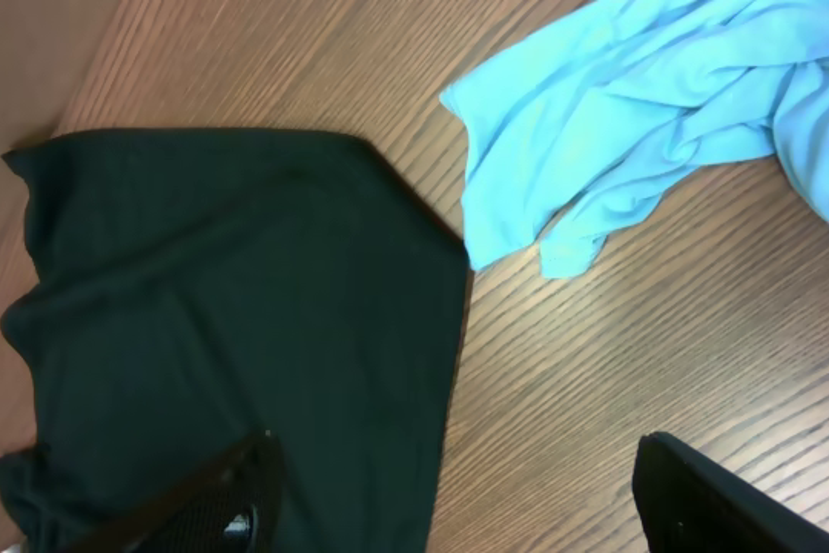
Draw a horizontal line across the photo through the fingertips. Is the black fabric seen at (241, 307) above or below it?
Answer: above
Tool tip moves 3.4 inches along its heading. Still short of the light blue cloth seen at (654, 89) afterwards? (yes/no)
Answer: yes
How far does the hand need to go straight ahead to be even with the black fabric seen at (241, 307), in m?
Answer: 0.299 metres
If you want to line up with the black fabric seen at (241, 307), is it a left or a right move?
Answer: left
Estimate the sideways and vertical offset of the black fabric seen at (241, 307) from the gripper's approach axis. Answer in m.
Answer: left by 0.186 metres, down by 0.130 metres
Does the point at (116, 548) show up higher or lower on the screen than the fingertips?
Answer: lower
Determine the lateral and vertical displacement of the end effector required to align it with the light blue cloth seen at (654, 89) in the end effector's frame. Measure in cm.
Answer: right by 10.0 centimetres, up by 5.2 centimetres
